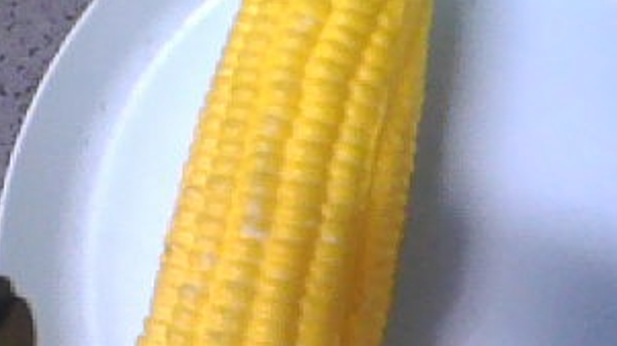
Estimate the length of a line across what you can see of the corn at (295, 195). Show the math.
True span: about 4.5 cm
Opposite edges: (185, 168), (402, 222)
Span in the image = sqrt((402 - 185)^2 + (222 - 168)^2) = 224 px
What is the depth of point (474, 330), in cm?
21.6
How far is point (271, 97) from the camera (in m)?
0.19
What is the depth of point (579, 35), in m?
0.22
